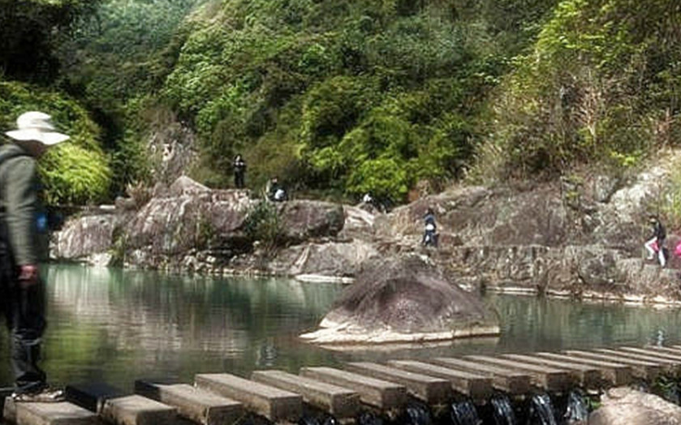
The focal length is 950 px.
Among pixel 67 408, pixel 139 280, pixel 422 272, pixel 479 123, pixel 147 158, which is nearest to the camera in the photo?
pixel 67 408

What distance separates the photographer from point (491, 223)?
25.0 meters

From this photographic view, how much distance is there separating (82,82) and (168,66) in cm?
2287

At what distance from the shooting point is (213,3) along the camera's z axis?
66929mm

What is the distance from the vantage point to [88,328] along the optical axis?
11741 millimetres

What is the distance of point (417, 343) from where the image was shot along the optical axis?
11.6 m

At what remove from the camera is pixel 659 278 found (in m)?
18.9

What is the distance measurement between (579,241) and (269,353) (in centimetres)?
1376

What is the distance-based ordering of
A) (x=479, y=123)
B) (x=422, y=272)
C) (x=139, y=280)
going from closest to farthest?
(x=422, y=272), (x=139, y=280), (x=479, y=123)

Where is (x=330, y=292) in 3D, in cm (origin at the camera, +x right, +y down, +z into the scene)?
(-21, 166, 1977)

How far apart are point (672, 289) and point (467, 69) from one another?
76.9 feet

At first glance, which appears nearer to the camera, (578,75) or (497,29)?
(578,75)

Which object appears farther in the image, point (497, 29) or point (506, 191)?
point (497, 29)

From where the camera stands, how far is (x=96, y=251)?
30030 mm

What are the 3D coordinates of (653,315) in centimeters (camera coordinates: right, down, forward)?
(514, 170, 1584)

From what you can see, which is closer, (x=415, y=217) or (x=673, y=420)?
(x=673, y=420)

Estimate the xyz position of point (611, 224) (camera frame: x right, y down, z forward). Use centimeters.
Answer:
(625, 27, 2223)

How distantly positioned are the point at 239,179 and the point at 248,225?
12630 mm

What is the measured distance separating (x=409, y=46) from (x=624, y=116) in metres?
19.3

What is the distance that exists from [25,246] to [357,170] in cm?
3312

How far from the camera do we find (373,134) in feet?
125

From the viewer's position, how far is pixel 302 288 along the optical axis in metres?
21.0

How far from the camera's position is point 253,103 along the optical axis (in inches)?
1873
